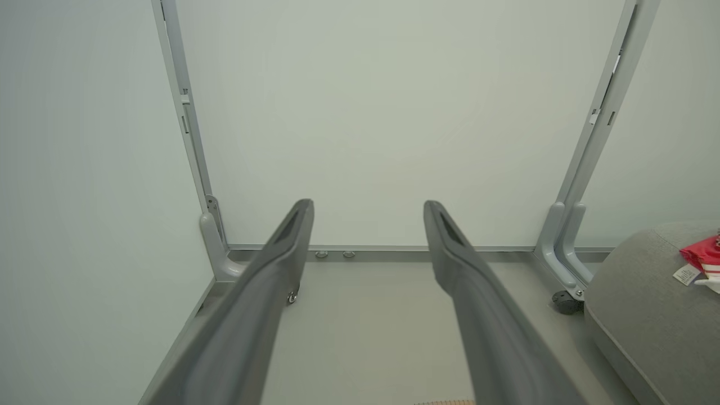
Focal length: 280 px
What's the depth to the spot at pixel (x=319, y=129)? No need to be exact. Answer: Roughly 0.62 meters.
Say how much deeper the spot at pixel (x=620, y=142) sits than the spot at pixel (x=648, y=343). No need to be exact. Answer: Roughly 0.24 meters.
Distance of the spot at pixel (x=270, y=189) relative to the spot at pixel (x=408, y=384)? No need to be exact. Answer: Roughly 0.52 meters.
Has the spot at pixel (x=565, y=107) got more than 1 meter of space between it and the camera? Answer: No.
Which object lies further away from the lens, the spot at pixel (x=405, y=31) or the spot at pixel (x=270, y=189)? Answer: The spot at pixel (x=270, y=189).
